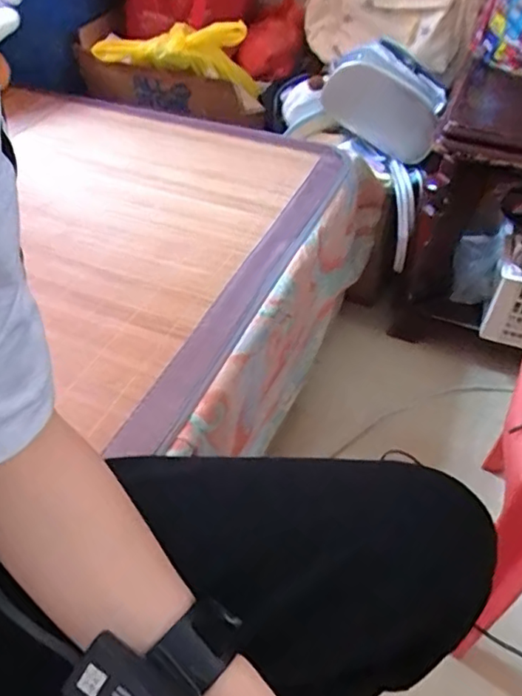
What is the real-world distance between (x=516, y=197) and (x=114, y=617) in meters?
0.998

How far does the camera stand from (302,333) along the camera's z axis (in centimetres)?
84.2

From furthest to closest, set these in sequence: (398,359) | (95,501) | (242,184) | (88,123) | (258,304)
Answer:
(398,359) → (88,123) → (242,184) → (258,304) → (95,501)

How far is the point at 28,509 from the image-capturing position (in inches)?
13.12

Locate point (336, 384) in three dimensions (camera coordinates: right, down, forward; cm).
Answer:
(14.3, 6.8, 110.8)

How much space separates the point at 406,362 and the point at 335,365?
13.3cm

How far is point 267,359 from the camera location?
732 mm

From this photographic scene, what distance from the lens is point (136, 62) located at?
102.4 cm

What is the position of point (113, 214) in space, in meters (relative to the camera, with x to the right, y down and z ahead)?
(-0.212, -0.193, 0.832)

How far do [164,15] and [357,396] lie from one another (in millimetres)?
799

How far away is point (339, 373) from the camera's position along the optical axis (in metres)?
1.113

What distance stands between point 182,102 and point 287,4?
0.308m

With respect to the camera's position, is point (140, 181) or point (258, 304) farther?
point (140, 181)

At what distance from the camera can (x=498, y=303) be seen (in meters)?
0.991

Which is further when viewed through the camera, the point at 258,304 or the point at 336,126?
the point at 336,126

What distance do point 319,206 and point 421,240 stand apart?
22.5cm

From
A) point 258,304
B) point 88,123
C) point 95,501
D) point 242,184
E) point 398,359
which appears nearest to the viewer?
point 95,501

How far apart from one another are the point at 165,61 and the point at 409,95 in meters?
0.424

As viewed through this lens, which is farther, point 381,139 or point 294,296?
point 381,139

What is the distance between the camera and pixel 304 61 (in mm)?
1139

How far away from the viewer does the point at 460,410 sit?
3.462ft

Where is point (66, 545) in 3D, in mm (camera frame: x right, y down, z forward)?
(-108, 110, 328)

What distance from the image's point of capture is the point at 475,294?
107.6 centimetres
